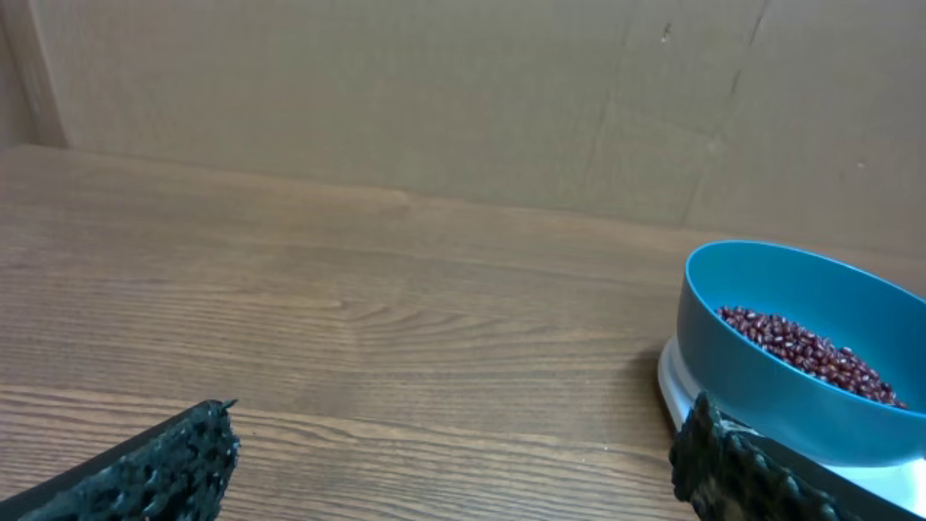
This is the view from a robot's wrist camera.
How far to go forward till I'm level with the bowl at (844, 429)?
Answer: Around 10.0 centimetres to go.
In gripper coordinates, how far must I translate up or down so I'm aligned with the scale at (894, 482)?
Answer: Shift 16.8 centimetres down.
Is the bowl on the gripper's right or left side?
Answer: Right, as far as I can tell.
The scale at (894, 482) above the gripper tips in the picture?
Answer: No.
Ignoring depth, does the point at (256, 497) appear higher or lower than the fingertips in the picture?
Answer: In the picture, the point at (256, 497) appears lower than the fingertips.
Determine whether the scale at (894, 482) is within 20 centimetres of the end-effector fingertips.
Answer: No
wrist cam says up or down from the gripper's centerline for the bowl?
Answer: Camera frame says down.
